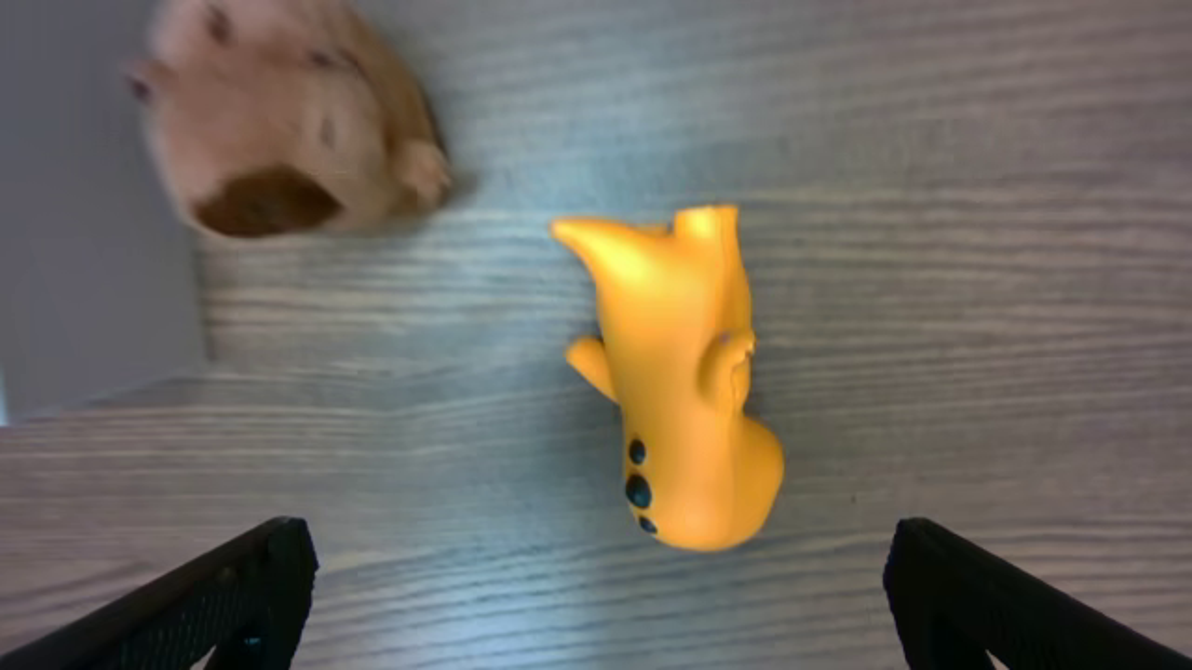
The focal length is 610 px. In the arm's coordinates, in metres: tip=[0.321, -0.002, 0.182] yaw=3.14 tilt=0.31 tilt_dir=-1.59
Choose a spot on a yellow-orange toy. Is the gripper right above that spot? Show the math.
Yellow-orange toy: at (667, 361)
Spot straight below the gripper: (590, 364)
Error right in the image ≈ 0.029 m
Error up in the image ≈ 0.008 m
Image right, in the arm's axes = (cos(yaw), sin(yaw)) = (cos(3.14), sin(3.14)) = (-1.000, 0.002)
Image up, in the arm's axes = (-sin(yaw), cos(yaw)) = (-0.002, -1.000)
Move = error right × image right + error up × image up = 0.029 × (-1.000, 0.002) + 0.008 × (-0.002, -1.000) = (-0.029, -0.008) m
Target = tip + move = (0.321, -0.002) + (-0.029, -0.008) = (0.292, -0.010) m
Distance to move = √((-0.029)² + (-0.008)²) = 0.030 m
Lined up (within 0.02 m)? 0.030 ≥ 0.02, so no
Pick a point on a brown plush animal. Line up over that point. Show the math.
Brown plush animal: at (291, 129)
Spot straight below the gripper: (590, 364)
Error right in the image ≈ -0.090 m
Error up in the image ≈ 0.084 m
Image right, in the arm's axes = (cos(yaw), sin(yaw)) = (cos(3.14), sin(3.14)) = (-1.000, 0.002)
Image up, in the arm's axes = (-sin(yaw), cos(yaw)) = (-0.002, -1.000)
Move = error right × image right + error up × image up = -0.090 × (-1.000, 0.002) + 0.084 × (-0.002, -1.000) = (0.090, -0.084) m
Target = tip + move = (0.321, -0.002) + (0.090, -0.084) = (0.411, -0.086) m
Distance to move = √(0.090² + (-0.084)²) = 0.123 m
Lined up before the move (within 0.02 m)? 0.123 ≥ 0.02, so no
